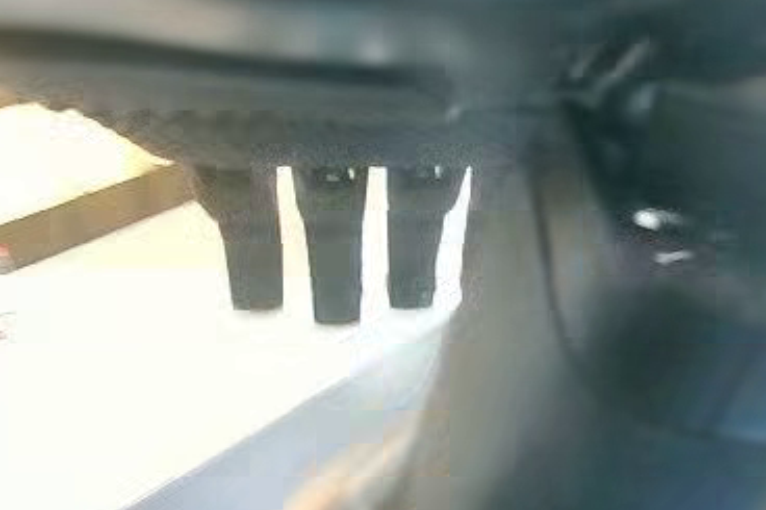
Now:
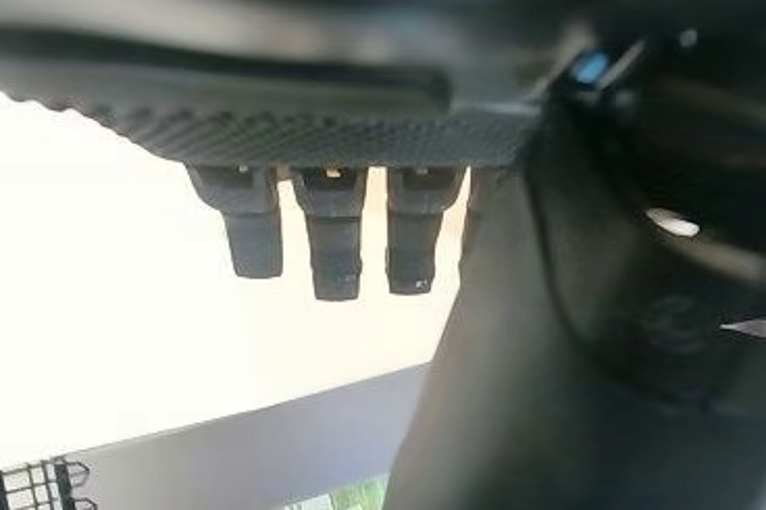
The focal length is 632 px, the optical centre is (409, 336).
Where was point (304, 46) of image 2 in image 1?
on the gripper
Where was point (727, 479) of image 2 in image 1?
on the gripper
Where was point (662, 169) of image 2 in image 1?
on the gripper
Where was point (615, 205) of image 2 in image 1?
on the gripper
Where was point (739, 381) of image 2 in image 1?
on the gripper
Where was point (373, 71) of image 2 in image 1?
on the gripper
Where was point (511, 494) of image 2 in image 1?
on the gripper
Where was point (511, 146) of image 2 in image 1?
on the gripper
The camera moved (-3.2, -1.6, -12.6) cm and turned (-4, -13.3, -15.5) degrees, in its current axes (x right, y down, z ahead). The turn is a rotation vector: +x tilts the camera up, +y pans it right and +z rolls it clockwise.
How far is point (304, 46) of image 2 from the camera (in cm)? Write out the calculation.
In image 1: it moves with the camera, so can't triangulate
Estimated depth ≈ 5.3 cm
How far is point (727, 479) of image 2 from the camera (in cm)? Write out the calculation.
In image 1: it moves with the camera, so can't triangulate
Estimated depth ≈ 5.7 cm
